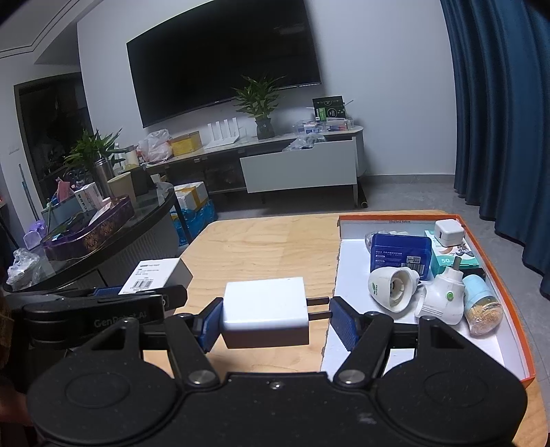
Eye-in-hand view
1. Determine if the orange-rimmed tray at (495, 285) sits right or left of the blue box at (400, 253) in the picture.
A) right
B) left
A) right
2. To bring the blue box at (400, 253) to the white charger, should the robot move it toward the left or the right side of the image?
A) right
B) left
B) left
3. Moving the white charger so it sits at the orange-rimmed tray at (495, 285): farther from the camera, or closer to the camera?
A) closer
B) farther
B) farther
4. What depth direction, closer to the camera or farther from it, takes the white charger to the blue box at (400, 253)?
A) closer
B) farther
B) farther
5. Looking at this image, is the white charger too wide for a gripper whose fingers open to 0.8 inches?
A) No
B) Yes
B) Yes
